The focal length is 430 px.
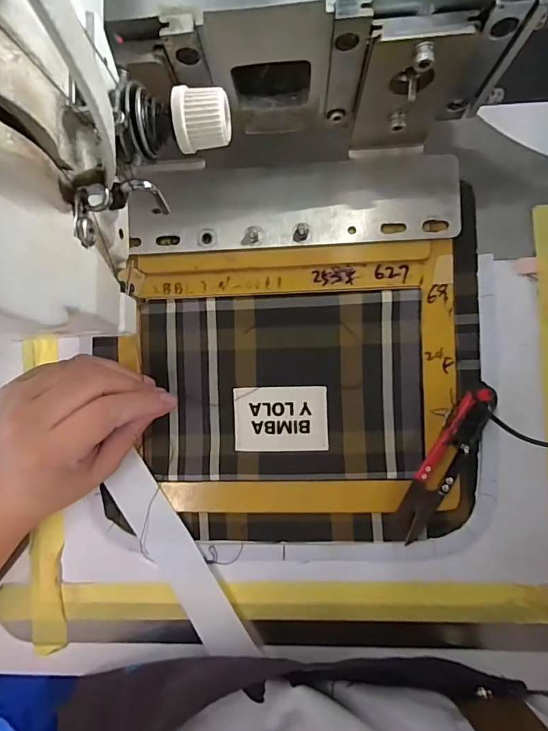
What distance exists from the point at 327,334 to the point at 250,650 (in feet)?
0.667

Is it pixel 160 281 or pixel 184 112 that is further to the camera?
pixel 160 281

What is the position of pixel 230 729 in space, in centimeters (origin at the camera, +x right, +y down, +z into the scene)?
(-2.3, 19.4, 22.8)

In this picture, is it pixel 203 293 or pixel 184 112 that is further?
pixel 203 293

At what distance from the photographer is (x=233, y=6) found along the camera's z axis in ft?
0.595

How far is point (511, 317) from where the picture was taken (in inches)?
10.86

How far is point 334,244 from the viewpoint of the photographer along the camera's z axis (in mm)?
272

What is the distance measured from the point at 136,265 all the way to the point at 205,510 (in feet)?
0.544

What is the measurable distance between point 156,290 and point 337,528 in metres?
0.194

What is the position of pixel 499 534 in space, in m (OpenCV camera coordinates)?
(0.139, 0.105, 0.271)

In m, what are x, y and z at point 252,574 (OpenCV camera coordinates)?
(-0.014, 0.137, 0.281)

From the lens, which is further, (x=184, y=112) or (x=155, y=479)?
(x=155, y=479)

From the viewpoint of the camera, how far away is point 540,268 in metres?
0.274

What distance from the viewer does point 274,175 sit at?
275mm

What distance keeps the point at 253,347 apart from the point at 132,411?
3.58 inches

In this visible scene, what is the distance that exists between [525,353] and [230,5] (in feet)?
0.801

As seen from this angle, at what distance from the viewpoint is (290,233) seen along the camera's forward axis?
270 mm

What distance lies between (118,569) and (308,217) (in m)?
0.260

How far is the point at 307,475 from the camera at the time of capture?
0.912 ft

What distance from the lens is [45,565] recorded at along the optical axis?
285 millimetres

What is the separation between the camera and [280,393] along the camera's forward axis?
0.923 ft
